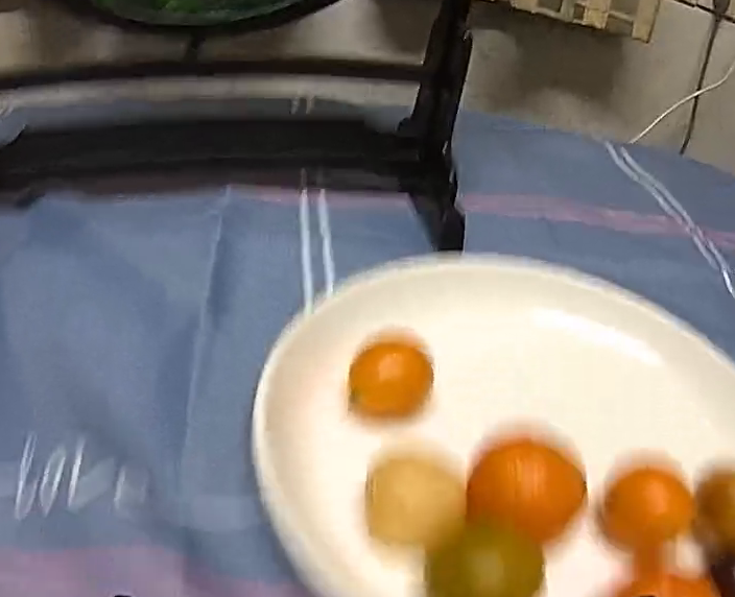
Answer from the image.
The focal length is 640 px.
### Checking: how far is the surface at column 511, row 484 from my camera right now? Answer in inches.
It's roughly 8.3 inches from the lens.

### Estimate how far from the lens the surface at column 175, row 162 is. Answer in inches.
16.8 inches.

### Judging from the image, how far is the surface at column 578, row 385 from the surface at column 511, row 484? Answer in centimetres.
Best guess: 12.0 centimetres.

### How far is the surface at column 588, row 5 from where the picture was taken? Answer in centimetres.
Close to 91.6 centimetres.

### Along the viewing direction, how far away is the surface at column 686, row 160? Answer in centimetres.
Somewhere near 64.9 centimetres.

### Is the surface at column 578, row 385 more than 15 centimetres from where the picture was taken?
yes

